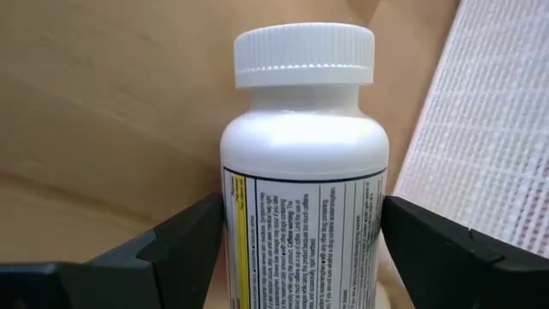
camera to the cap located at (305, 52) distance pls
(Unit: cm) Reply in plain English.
Relative to the camera, the cap located at (305, 52) sits at a depth of 7.9 centimeters.

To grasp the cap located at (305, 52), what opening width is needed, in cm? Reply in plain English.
Width-wise, the cap located at (305, 52) comes in at 1.7 centimeters.

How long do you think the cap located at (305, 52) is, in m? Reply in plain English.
At its longest, the cap located at (305, 52) measures roughly 0.045 meters.

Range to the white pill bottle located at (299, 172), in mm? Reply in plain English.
The distance from the camera to the white pill bottle located at (299, 172) is 80 millimeters.

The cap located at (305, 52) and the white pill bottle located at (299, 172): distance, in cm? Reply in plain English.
The vector from the cap located at (305, 52) to the white pill bottle located at (299, 172) has a length of 3.4 centimeters.

